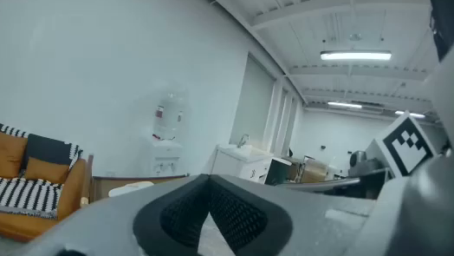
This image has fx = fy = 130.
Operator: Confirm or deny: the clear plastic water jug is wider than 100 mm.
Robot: yes
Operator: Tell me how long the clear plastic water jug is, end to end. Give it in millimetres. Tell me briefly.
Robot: Somewhere around 451 mm.
